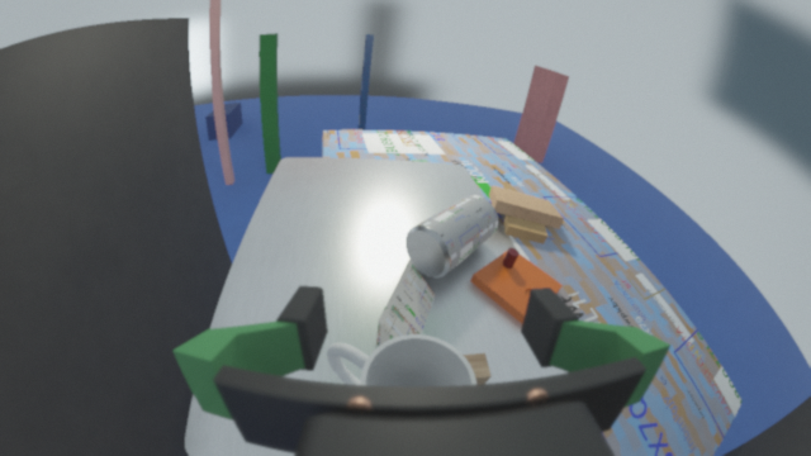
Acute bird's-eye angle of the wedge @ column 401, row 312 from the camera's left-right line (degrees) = 71
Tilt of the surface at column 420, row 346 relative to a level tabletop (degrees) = 90
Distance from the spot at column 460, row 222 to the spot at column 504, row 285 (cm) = 9.4
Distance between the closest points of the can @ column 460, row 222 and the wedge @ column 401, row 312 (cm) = 1.6
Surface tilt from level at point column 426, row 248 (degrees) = 90
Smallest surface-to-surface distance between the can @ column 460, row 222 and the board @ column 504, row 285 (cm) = 2.1
